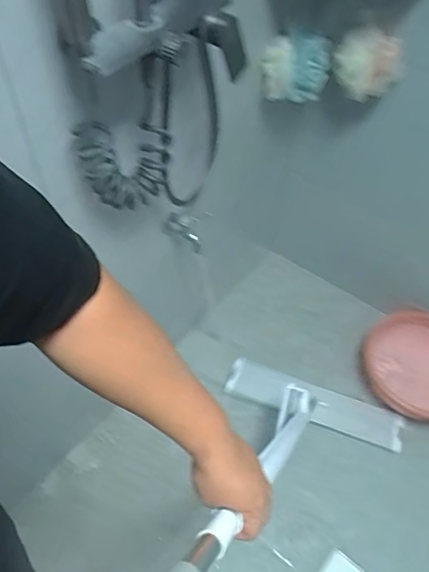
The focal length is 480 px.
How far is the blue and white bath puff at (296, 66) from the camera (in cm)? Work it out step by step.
Edge pixels: (297, 30), (297, 103)
True size ≈ 16.5 cm
Size in pixels = 103 − 30 = 73 px
Depth = focal length × true size / size in pixels = 480 × 16.5 / 73 = 108.5 cm
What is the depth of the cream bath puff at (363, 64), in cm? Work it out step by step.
Edge pixels: (366, 26), (366, 102)
True size ≈ 16.7 cm
Size in pixels = 102 − 26 = 76 px
Depth = focal length × true size / size in pixels = 480 × 16.7 / 76 = 105.5 cm
